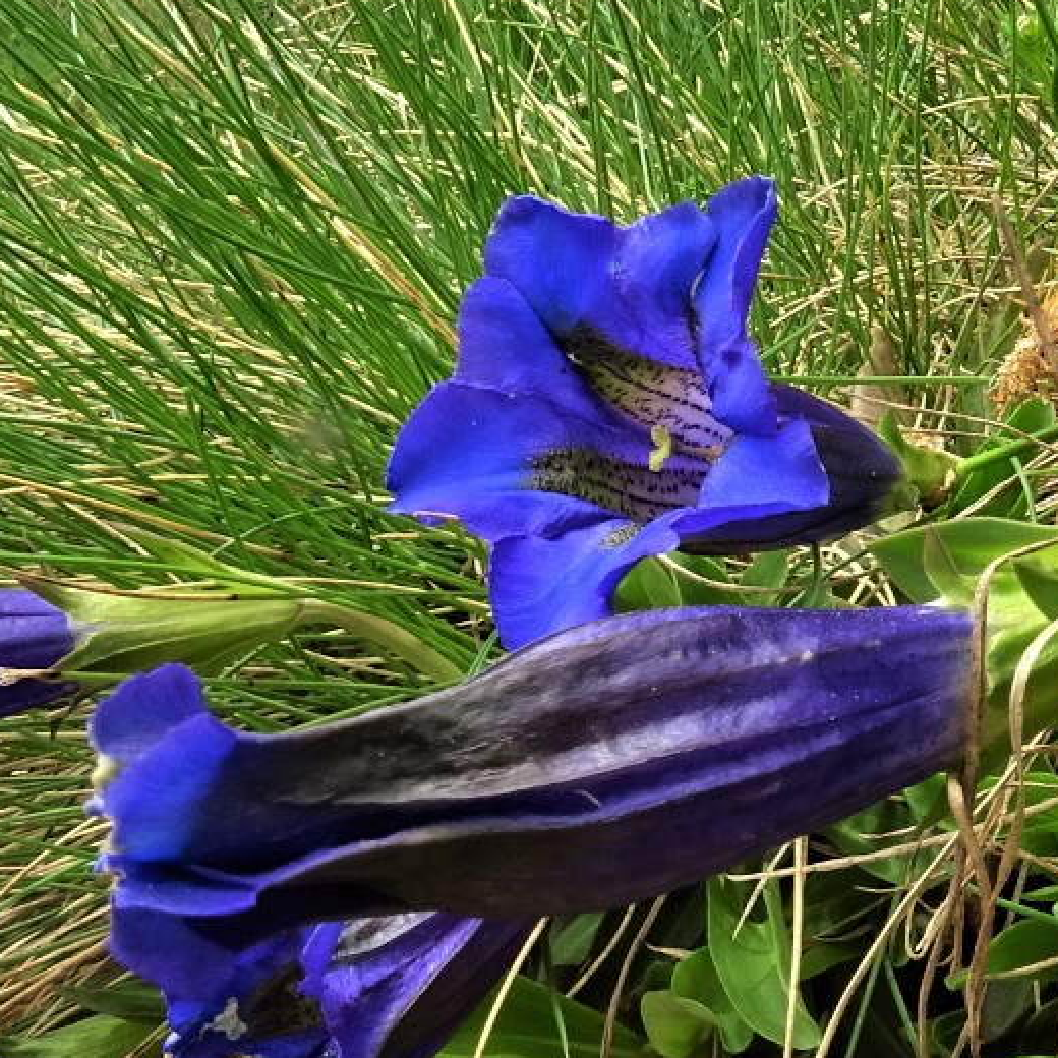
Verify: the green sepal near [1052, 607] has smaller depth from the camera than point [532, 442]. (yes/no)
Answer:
Yes.
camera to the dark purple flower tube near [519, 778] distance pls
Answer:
It's 13.8 centimetres away.
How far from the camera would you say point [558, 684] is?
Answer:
14.1 centimetres.
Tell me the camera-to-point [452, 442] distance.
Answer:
Estimated at 18.1 centimetres.
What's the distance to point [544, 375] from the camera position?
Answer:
It's about 18.1 centimetres away.
